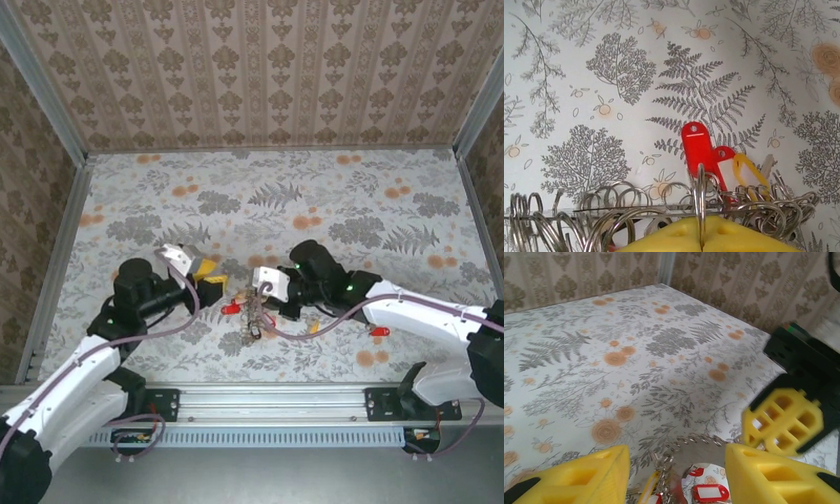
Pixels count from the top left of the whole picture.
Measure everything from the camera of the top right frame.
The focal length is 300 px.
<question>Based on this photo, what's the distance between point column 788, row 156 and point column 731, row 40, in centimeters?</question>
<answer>12.4 cm</answer>
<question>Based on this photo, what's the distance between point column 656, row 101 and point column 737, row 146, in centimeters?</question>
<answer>7.7 cm</answer>
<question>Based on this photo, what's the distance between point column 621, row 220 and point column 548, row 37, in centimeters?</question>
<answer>17.5 cm</answer>
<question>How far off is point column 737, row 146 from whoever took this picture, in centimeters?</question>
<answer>24.4 cm</answer>
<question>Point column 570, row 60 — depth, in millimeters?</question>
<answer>266 mm</answer>
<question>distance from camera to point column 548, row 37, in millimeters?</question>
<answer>274 mm</answer>
